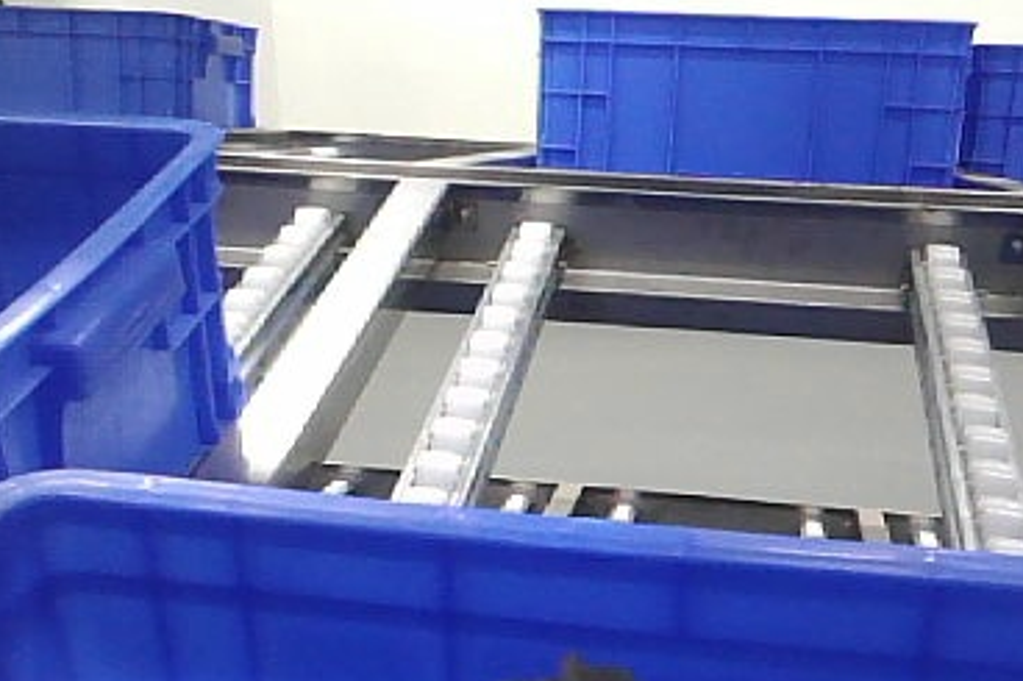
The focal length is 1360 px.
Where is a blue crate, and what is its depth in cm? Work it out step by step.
Position in the image: (651, 93)
Endpoints: (539, 91), (964, 104)
Size in pixels = √((964 − 539)² + (104 − 91)²) = 425 px
True size ≈ 37.0 cm
Distance from the camera = focal length × true size / size in pixels = 1360 × 37.0 / 425 = 118.4 cm
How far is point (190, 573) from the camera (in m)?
0.404
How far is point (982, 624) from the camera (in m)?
0.367
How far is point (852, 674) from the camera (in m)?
0.382
